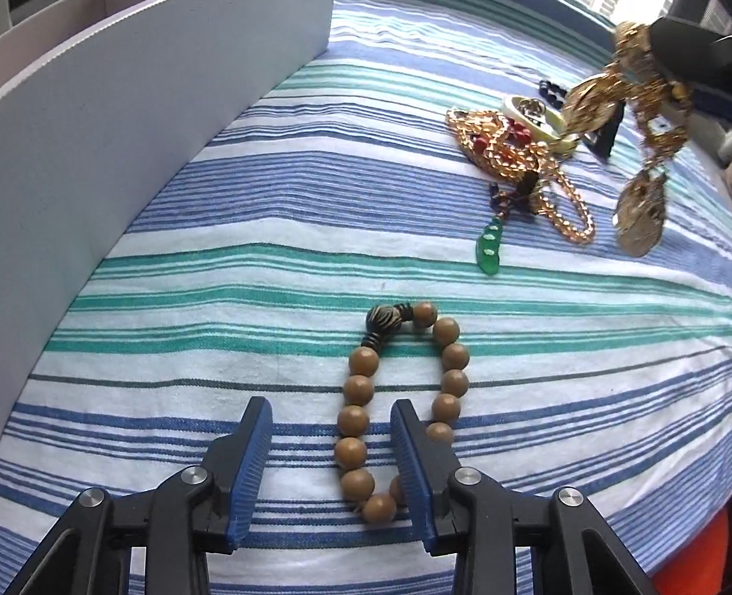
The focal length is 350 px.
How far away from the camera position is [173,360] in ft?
0.39

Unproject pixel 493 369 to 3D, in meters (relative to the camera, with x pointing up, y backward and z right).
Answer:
(-0.030, -0.141, 0.054)

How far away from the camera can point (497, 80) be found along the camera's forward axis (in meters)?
0.30

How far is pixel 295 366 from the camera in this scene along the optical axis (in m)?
0.13

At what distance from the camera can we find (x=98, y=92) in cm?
9.2

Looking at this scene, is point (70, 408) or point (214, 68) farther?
point (214, 68)

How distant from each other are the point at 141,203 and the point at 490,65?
15.15 inches

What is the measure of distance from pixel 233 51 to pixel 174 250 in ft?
0.41

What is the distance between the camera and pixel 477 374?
0.456 feet

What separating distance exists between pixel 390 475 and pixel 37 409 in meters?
0.15

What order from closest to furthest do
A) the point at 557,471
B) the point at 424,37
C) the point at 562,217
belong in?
the point at 557,471 < the point at 562,217 < the point at 424,37

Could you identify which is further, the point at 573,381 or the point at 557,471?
the point at 573,381

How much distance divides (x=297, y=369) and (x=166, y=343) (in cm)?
5.3

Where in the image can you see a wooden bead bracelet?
[353,420]

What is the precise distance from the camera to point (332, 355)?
132 millimetres

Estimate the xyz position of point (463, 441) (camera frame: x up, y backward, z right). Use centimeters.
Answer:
(-5.4, -12.4, 3.8)

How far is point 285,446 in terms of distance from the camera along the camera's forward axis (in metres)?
0.11

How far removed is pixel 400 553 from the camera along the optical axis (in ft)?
0.33
